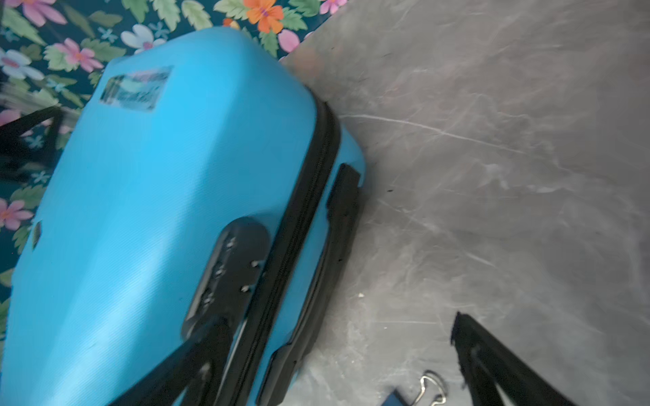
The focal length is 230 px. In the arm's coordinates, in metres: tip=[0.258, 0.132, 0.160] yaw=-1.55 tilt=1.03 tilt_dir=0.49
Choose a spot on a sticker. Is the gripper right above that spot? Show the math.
Sticker: pixel (135, 88)
Spot straight below the gripper: (439, 310)
Error right in the image ≈ -0.146 m
Error up in the image ≈ 0.156 m
Image right, in the arm's axes = (cos(yaw), sin(yaw)) = (cos(-1.55), sin(-1.55)) = (0.021, -1.000)
Image up, in the arm's axes = (-sin(yaw), cos(yaw)) = (1.000, 0.021)
Move = error right * image right + error up * image up = -0.146 * (0.021, -1.000) + 0.156 * (1.000, 0.021) = (0.153, 0.149) m
Goal = tip + move = (0.258, 0.132) + (0.153, 0.149) = (0.411, 0.281) m
Distance to move = sqrt(0.153^2 + 0.149^2) = 0.214 m
Lined up (within 0.02 m)? 0.214 >= 0.02, so no
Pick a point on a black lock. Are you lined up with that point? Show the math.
Black lock: pixel (225, 274)
Spot straight below the gripper: (439, 310)
Error right in the image ≈ -0.077 m
Error up in the image ≈ 0.024 m
Image right, in the arm's axes = (cos(yaw), sin(yaw)) = (cos(-1.55), sin(-1.55)) = (0.021, -1.000)
Image up, in the arm's axes = (-sin(yaw), cos(yaw)) = (1.000, 0.021)
Move = error right * image right + error up * image up = -0.077 * (0.021, -1.000) + 0.024 * (1.000, 0.021) = (0.022, 0.078) m
Goal = tip + move = (0.258, 0.132) + (0.022, 0.078) = (0.280, 0.210) m
Distance to move = sqrt(0.022^2 + 0.078^2) = 0.081 m
Lined up (within 0.02 m)? 0.081 >= 0.02, so no
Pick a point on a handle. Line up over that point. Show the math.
Handle: pixel (339, 217)
Spot straight below the gripper: (439, 310)
Error right in the image ≈ -0.057 m
Error up in the image ≈ 0.077 m
Image right, in the arm's axes = (cos(yaw), sin(yaw)) = (cos(-1.55), sin(-1.55)) = (0.021, -1.000)
Image up, in the arm's axes = (-sin(yaw), cos(yaw)) = (1.000, 0.021)
Move = error right * image right + error up * image up = -0.057 * (0.021, -1.000) + 0.077 * (1.000, 0.021) = (0.076, 0.059) m
Goal = tip + move = (0.258, 0.132) + (0.076, 0.059) = (0.334, 0.191) m
Distance to move = sqrt(0.076^2 + 0.059^2) = 0.096 m
Lined up to begin with (within 0.02 m)? 0.096 >= 0.02, so no
